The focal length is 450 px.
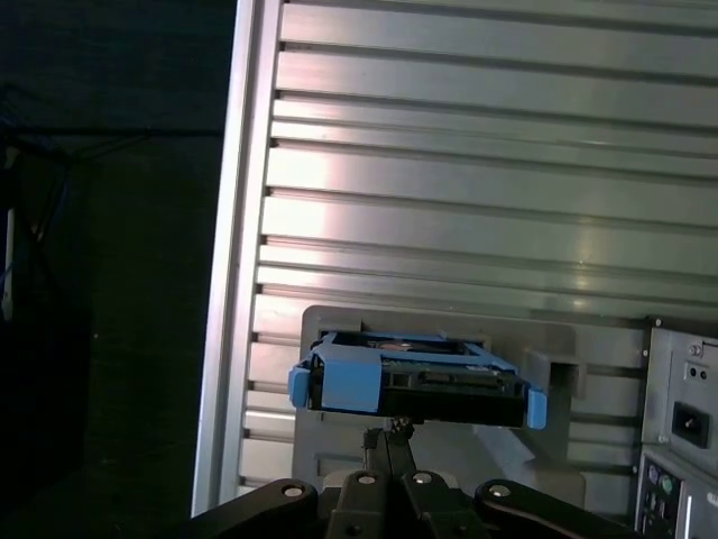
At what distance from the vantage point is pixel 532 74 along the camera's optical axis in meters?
0.35

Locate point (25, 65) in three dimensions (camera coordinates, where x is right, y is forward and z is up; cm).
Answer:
(-91.8, 120.8, 57.4)

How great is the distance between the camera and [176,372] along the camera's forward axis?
1171 millimetres

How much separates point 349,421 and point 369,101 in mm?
255

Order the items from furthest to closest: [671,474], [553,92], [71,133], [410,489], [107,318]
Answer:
[107,318] → [71,133] → [553,92] → [671,474] → [410,489]

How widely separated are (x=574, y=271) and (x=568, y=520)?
29.5 centimetres

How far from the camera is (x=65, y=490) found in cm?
117.3

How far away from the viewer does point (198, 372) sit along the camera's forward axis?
1.17 metres

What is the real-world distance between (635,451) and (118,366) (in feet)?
3.93

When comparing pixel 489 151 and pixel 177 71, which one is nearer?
pixel 489 151

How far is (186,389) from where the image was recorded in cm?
116.9

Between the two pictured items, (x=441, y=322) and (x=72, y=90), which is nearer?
(x=441, y=322)

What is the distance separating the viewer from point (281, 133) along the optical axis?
0.36 metres

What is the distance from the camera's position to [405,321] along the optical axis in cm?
35.1

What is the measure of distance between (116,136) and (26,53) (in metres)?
0.47

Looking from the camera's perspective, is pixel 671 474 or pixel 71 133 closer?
pixel 671 474

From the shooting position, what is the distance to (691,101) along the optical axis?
35.0 centimetres

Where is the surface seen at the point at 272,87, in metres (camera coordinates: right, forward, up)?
(-0.071, 0.360, 0.153)

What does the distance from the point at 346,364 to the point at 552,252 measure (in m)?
0.23

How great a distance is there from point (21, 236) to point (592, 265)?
3.856 ft

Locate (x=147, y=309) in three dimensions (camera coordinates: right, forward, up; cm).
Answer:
(-56.2, 117.4, -9.2)

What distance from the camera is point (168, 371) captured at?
1.17 meters

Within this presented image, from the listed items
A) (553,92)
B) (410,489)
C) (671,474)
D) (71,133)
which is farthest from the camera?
(71,133)
